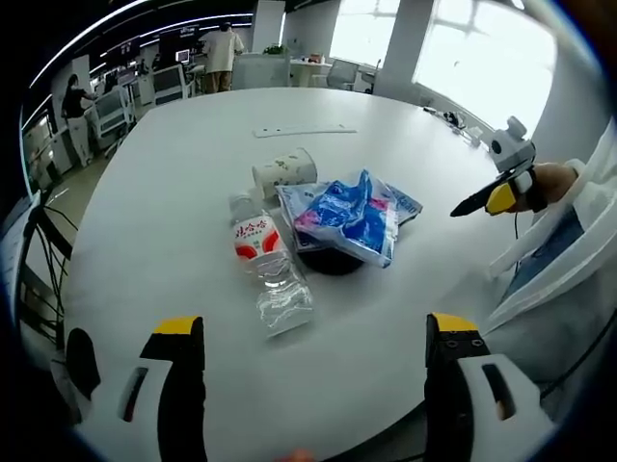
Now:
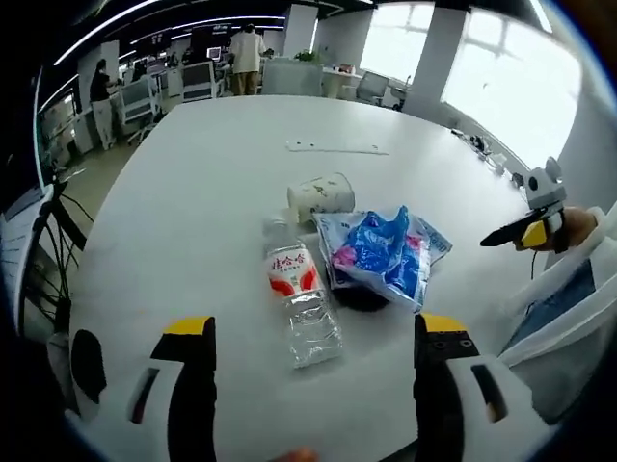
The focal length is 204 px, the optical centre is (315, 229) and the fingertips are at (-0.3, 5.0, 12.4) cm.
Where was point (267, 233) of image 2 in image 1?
[233, 209]
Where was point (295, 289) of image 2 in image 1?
[258, 251]
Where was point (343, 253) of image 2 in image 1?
[305, 217]
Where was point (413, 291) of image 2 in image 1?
[379, 246]
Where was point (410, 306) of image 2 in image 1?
[376, 260]
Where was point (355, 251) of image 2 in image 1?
[317, 214]
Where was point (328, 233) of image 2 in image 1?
[290, 201]
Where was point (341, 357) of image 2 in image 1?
[315, 322]
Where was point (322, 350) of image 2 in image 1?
[294, 315]
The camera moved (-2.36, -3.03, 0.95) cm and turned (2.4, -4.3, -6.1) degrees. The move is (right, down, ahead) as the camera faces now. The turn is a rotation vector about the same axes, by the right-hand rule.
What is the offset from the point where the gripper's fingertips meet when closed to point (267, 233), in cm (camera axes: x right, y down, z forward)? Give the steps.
Same point in image 1: (233, 209)
Lens distortion: too large to triangulate
Estimated depth ≈ 23.3 cm
Right of the camera = (x − centre x) × depth ÷ focal length = (267 − 315) × 23.3 ÷ 204 = -5.5 cm
Down from the camera = (y − centre y) × depth ÷ focal length = (233 − 229) × 23.3 ÷ 204 = 0.5 cm
From the fingertips = (right, down, depth) − fingertips = (-5.5, 0.5, 23.3) − (-0.3, 5.0, 12.4) = (-5.2, -4.5, 10.9) cm
Between the fingers? no
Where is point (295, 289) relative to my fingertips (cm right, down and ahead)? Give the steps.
Same point in image 1: (258, 251)
Lens distortion: small
Without the rotation = (258, 251) rotated by (-2.4, 4.3, 6.1) degrees = (272, 254)
Parallax in y = 254 − 289 = -35 px
Pixels from centre = 254 − 229 = 25 px
Depth = (focal length × move down − pixels from centre × move ahead) ÷ parallax = (204 × (-3.03) − 25 × 0.95) ÷ (-35) = (-618.12 − 23.75) ÷ (-35) = -641.87 ÷ (-35) = 18.3 cm
Right of the camera ≈ -1.8 cm
Down from the camera ≈ 5.6 cm
From the fingertips = (right, down, depth) − fingertips = (-1.8, 5.6, 18.3) − (-0.3, 5.0, 12.4) = (-1.5, 0.6, 5.9) cm
Between the fingers? no
